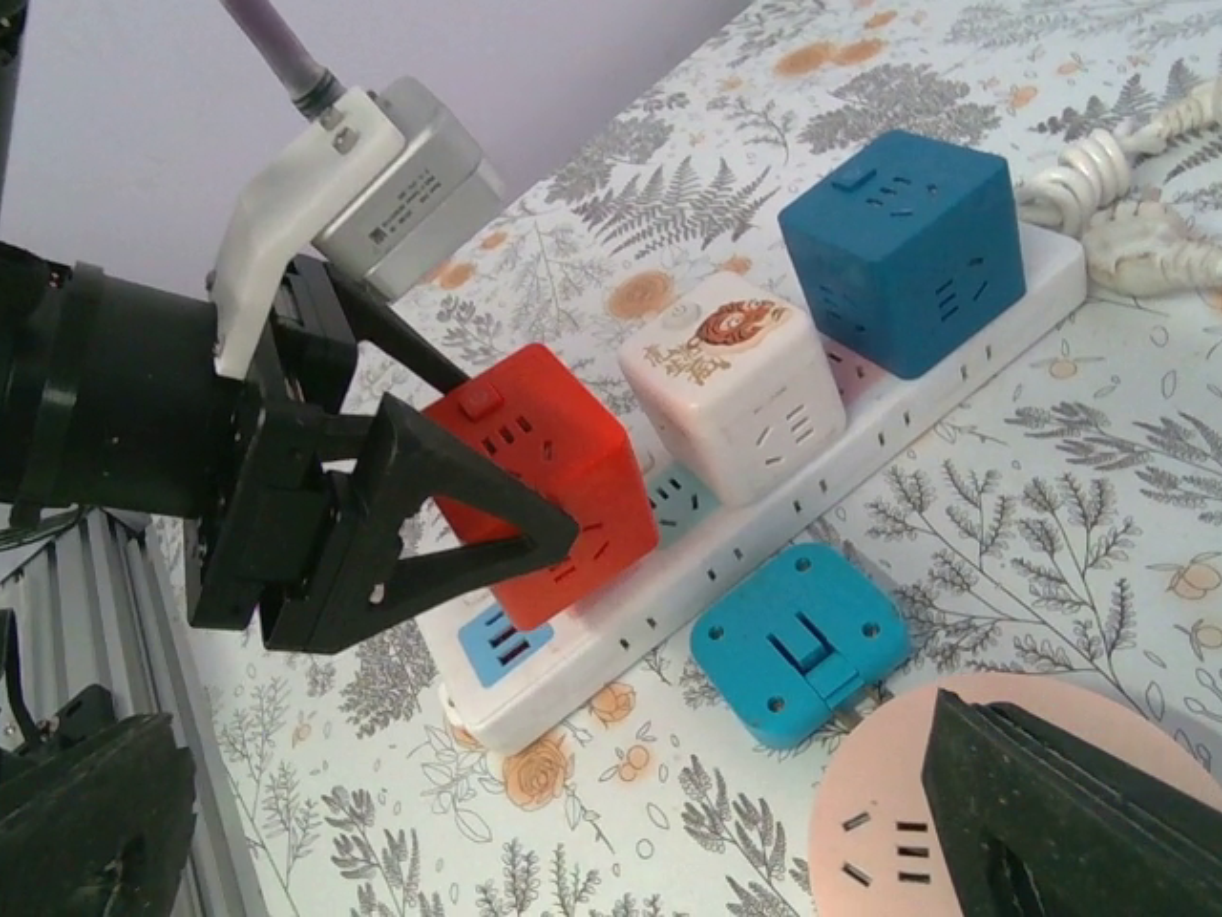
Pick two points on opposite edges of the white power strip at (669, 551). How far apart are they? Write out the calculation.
True size ≈ 30.0 cm
Endpoints: (444, 701), (1086, 276)
Size in the image = √((1086 − 444)² + (701 − 276)²) = 770 px
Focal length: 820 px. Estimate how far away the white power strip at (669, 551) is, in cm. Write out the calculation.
Depth = focal length × true size / size in the image = 820 × 30.0 / 770 = 31.9 cm
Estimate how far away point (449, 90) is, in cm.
63.1
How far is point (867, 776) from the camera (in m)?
0.23
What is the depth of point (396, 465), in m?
0.19
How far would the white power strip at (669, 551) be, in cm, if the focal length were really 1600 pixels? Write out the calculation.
Depth = focal length × true size / size in the image = 1600 × 30.0 / 770 = 62.3 cm
